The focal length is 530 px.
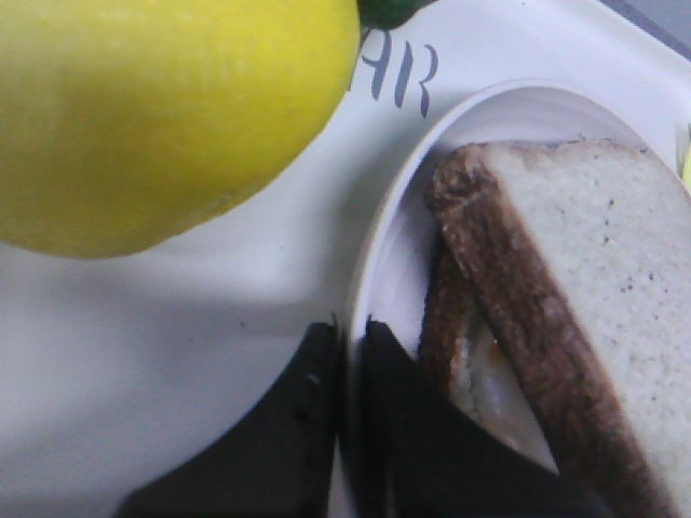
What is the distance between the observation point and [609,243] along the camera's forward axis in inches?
5.75

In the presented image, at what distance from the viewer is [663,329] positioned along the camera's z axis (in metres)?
0.143

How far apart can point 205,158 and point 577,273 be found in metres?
0.095

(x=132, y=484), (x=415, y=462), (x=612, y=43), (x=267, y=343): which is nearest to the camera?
(x=415, y=462)

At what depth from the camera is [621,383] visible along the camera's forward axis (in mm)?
123

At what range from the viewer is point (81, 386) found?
0.112 meters

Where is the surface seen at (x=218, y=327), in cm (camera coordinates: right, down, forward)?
(-3.2, 2.3, 13.2)

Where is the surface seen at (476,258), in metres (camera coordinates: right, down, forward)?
(0.033, 0.006, 0.136)

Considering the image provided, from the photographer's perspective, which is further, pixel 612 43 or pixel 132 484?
pixel 612 43

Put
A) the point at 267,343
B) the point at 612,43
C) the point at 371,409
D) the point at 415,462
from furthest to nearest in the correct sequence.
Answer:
the point at 612,43 → the point at 267,343 → the point at 371,409 → the point at 415,462

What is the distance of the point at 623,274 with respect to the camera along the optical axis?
0.143 m

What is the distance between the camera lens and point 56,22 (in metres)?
0.073

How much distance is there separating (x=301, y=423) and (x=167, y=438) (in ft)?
0.193

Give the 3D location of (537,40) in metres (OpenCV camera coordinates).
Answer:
(0.088, -0.090, 0.247)

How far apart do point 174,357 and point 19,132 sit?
0.065 meters

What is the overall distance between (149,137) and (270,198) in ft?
0.223

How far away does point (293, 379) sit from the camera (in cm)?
9.0

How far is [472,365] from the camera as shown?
5.71 inches

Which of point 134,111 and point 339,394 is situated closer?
point 134,111

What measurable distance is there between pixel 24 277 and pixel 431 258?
4.15 inches

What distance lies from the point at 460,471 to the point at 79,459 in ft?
0.275

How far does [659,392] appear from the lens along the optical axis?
5.11 inches

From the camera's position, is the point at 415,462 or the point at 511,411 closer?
the point at 415,462
